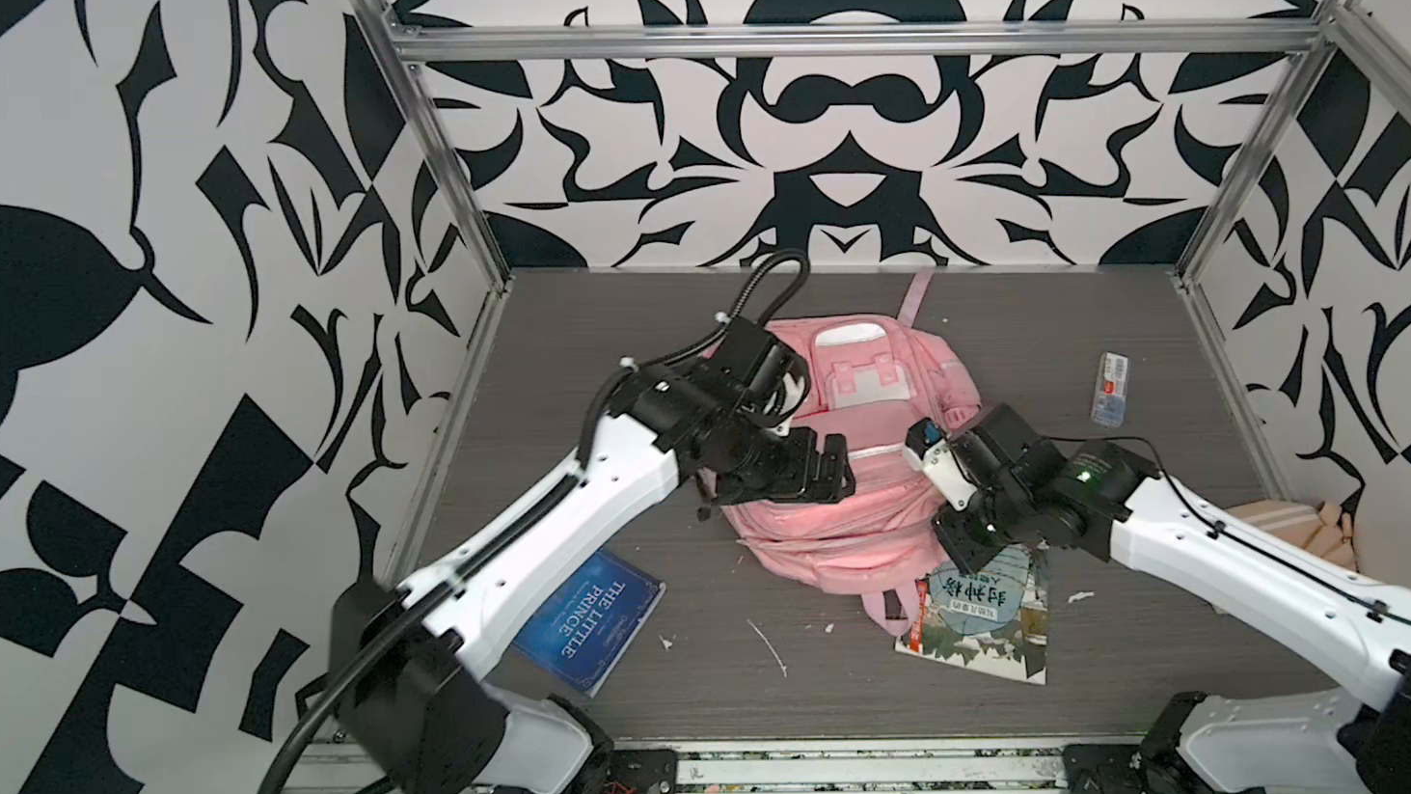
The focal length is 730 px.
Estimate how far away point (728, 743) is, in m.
0.79
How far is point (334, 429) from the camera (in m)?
0.87
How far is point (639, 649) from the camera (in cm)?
85.1
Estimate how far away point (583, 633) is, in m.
0.85
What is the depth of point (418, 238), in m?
1.06
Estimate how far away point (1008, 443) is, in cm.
61.7
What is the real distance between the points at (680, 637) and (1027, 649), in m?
0.40
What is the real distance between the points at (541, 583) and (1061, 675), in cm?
61.8
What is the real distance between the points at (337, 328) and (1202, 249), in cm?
128.0
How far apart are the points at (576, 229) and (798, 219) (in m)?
0.37
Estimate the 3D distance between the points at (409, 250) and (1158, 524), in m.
1.01
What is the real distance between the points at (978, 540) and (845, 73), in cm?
66.6
